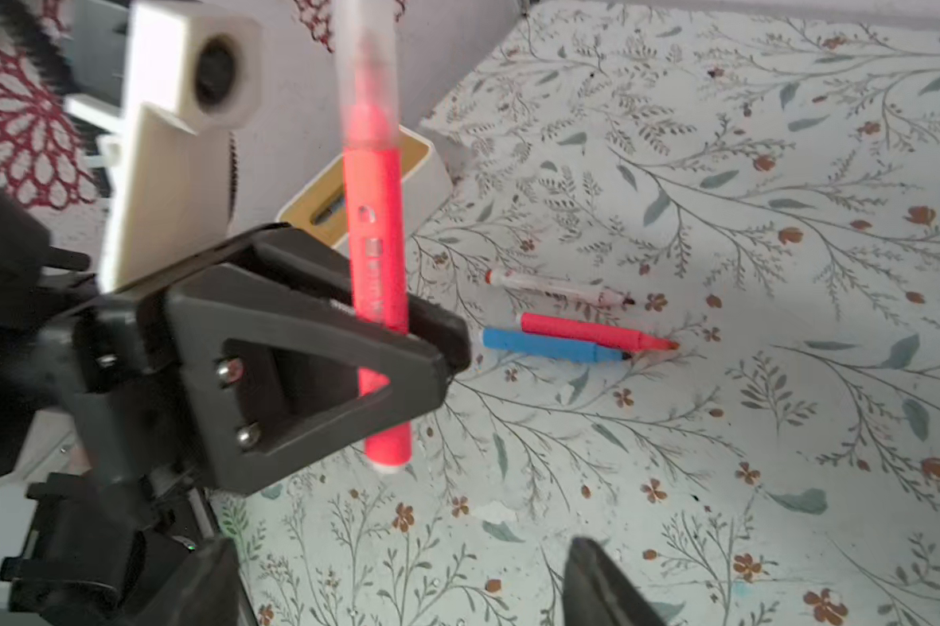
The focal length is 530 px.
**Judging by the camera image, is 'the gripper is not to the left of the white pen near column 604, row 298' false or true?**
false

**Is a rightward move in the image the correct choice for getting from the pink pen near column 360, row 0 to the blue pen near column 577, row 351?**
yes

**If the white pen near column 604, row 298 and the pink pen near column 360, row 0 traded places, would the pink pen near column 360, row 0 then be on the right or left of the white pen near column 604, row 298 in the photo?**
right

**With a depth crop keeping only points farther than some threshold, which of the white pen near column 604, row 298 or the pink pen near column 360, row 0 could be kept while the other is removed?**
the white pen

